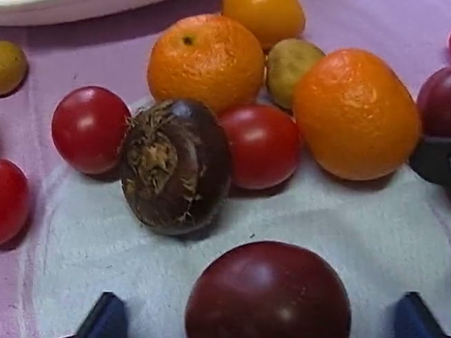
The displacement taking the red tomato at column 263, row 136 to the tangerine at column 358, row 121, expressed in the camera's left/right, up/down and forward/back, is 2.9 cm right, 0.4 cm up and 0.9 cm back.
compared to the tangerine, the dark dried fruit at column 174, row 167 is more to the left in this shot.
